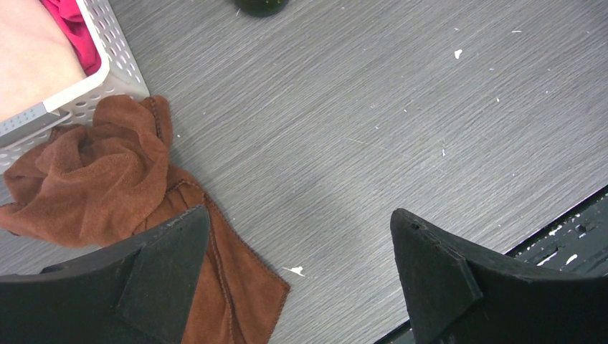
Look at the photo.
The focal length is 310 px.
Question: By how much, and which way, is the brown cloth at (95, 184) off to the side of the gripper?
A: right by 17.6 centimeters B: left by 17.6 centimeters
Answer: B

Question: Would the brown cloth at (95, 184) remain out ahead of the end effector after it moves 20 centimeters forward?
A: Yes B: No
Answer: B

